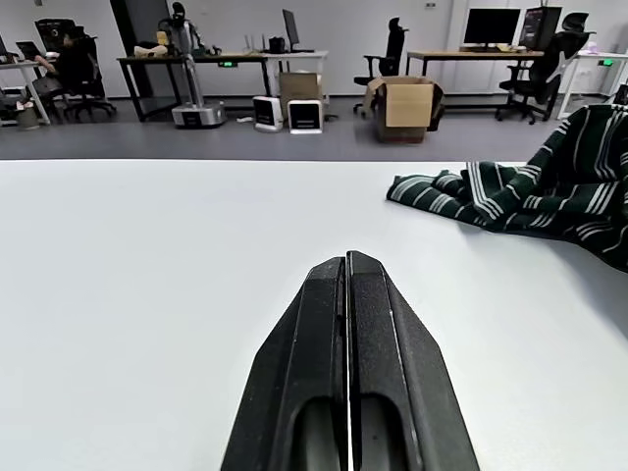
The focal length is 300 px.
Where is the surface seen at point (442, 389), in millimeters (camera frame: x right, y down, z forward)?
(22, 25, 55)

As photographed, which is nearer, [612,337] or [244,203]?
[612,337]

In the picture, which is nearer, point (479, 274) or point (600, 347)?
point (600, 347)

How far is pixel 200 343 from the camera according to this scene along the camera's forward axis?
8.05 inches

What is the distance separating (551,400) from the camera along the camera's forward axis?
0.170 metres

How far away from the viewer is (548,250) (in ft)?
0.947

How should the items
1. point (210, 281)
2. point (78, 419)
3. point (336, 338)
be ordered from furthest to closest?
1. point (210, 281)
2. point (78, 419)
3. point (336, 338)

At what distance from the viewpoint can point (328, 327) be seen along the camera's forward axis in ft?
0.211

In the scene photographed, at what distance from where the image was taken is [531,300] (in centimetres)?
23.6

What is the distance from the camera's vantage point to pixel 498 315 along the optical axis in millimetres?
224

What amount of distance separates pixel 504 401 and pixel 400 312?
0.153 m

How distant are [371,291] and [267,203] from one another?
321 millimetres

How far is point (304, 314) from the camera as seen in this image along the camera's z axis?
0.067 metres

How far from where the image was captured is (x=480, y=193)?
32.5 cm

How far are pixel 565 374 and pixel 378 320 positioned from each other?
190 millimetres

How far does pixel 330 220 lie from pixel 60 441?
0.276 meters

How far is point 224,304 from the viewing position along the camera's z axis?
0.234 m

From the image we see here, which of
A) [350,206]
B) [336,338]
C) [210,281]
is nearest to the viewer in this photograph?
[336,338]

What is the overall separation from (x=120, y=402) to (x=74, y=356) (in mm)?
56

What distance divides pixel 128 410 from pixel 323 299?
0.168 m

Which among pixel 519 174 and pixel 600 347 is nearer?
pixel 600 347

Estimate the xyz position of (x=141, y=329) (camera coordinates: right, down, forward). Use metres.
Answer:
(-0.131, 0.056, 0.215)

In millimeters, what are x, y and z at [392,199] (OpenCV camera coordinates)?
(88, -66, 378)
